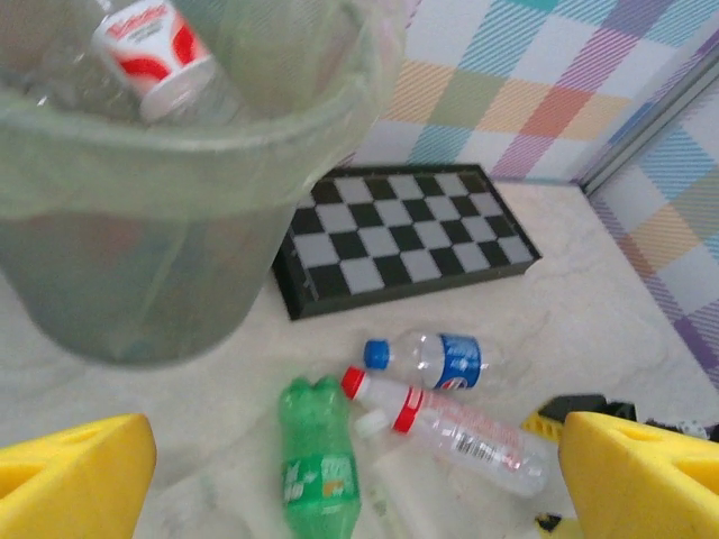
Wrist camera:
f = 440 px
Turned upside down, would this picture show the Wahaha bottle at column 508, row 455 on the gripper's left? Yes.
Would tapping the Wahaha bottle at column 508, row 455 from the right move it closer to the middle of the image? Yes.
